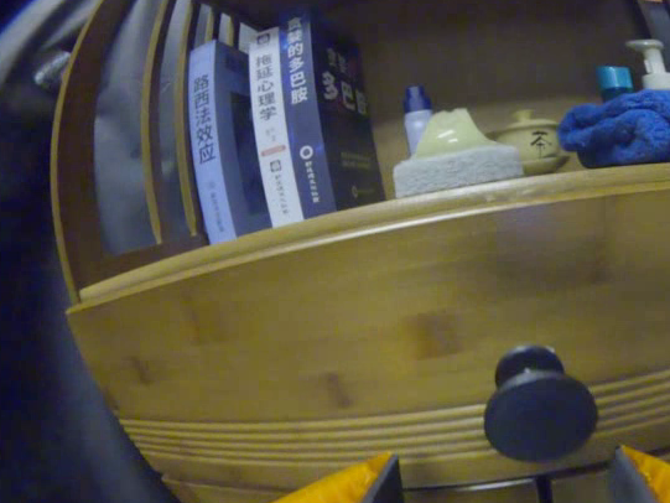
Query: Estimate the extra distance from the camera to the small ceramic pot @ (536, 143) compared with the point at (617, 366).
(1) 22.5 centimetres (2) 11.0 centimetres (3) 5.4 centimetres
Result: (1)
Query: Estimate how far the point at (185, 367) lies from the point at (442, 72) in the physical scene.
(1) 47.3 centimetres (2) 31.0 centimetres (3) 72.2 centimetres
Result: (1)
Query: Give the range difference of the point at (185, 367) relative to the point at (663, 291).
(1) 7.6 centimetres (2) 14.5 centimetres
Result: (1)
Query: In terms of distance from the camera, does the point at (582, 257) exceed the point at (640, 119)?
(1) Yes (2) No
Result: (2)
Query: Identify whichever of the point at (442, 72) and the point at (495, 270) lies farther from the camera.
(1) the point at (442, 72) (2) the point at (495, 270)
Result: (1)
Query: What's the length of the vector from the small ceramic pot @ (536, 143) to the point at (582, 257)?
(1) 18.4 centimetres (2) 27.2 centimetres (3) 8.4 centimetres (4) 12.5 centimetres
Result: (2)
